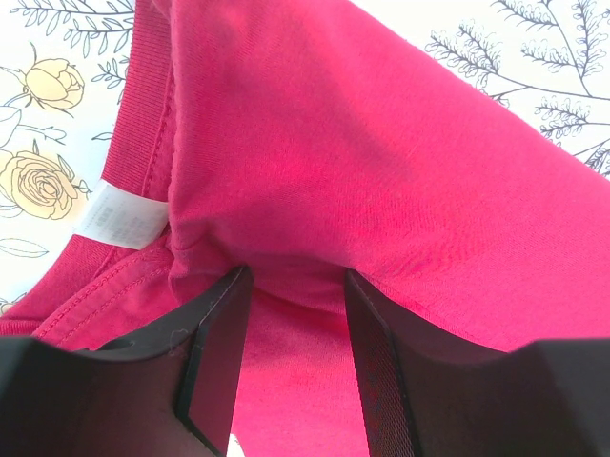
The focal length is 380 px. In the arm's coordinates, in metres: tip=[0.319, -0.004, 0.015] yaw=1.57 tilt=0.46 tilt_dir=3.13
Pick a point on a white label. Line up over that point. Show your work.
White label: pixel (119, 218)
Going straight down, the gripper lands at: (294, 276)
Error right in the picture ≈ -0.066 m
Error up in the picture ≈ 0.024 m
Picture right, in the arm's axes = (cos(yaw), sin(yaw)) = (cos(1.57), sin(1.57)) = (0.001, 1.000)
Picture up, in the arm's axes = (-sin(yaw), cos(yaw)) = (-1.000, 0.001)
Move = error right * picture right + error up * picture up = -0.066 * (0.001, 1.000) + 0.024 * (-1.000, 0.001) = (-0.024, -0.066) m
Target = tip + move = (0.319, -0.004) + (-0.024, -0.066) = (0.295, -0.070) m
Length of the move = sqrt((-0.024)^2 + (-0.066)^2) = 0.070 m
Lined up before the move (within 0.02 m)? 0.070 >= 0.02, so no
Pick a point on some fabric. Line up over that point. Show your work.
Fabric: pixel (284, 123)
Going straight down, the gripper lands at: (294, 276)
Error right in the picture ≈ -0.003 m
Error up in the picture ≈ 0.060 m
Picture right, in the arm's axes = (cos(yaw), sin(yaw)) = (cos(1.57), sin(1.57)) = (0.001, 1.000)
Picture up, in the arm's axes = (-sin(yaw), cos(yaw)) = (-1.000, 0.001)
Move = error right * picture right + error up * picture up = -0.003 * (0.001, 1.000) + 0.060 * (-1.000, 0.001) = (-0.060, -0.003) m
Target = tip + move = (0.319, -0.004) + (-0.060, -0.003) = (0.259, -0.007) m
Length of the move = sqrt((-0.060)^2 + (-0.003)^2) = 0.060 m
Lined up before the move (within 0.02 m)? 0.060 >= 0.02, so no
